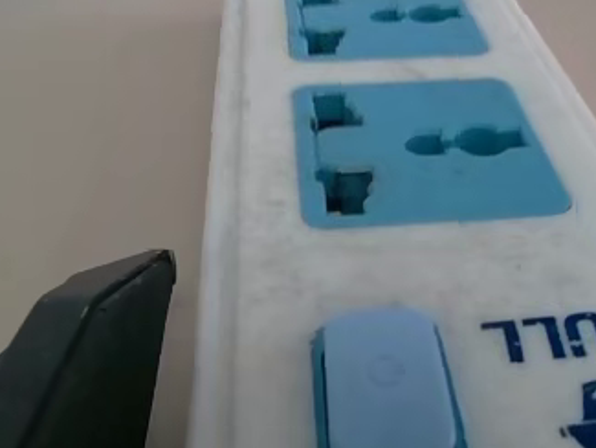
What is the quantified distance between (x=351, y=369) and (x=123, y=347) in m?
0.031

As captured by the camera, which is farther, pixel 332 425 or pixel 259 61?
pixel 259 61

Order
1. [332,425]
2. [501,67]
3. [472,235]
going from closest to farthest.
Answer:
[332,425] < [472,235] < [501,67]

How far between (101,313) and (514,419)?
0.044 meters

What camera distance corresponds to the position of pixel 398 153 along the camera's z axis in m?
0.095

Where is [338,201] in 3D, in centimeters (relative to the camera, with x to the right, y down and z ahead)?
(0.5, -0.3, 9.5)

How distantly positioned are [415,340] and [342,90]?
51 millimetres

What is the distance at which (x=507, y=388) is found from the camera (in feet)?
0.216

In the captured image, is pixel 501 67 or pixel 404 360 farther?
pixel 501 67

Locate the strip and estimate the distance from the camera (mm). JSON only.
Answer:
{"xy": [426, 201], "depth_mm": 88}

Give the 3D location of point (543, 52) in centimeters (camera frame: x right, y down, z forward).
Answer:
(4.1, -2.9, 11.8)

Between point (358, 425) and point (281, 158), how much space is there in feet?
0.141

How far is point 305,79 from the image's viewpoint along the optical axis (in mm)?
111

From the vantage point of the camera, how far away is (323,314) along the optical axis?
74 millimetres

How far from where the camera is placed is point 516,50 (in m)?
0.118

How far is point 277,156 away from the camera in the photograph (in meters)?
0.096

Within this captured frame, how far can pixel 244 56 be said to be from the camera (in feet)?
0.383

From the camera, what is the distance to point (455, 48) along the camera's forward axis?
0.117m
